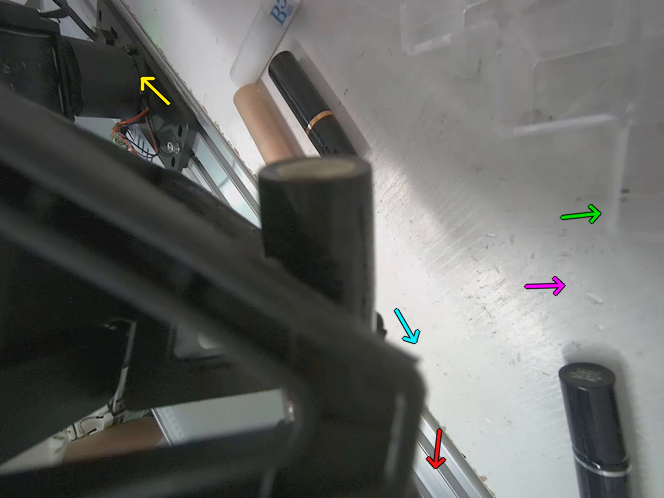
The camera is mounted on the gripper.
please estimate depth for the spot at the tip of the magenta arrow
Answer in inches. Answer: ~5.8 inches
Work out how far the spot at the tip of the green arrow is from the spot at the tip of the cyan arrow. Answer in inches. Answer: ~4.4 inches
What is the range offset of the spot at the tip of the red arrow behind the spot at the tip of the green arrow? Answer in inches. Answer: ~3.0 inches
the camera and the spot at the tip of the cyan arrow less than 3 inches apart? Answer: No
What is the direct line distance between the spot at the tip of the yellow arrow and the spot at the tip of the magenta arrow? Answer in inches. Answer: ~14.0 inches
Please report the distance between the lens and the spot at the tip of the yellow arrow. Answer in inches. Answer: ~11.1 inches
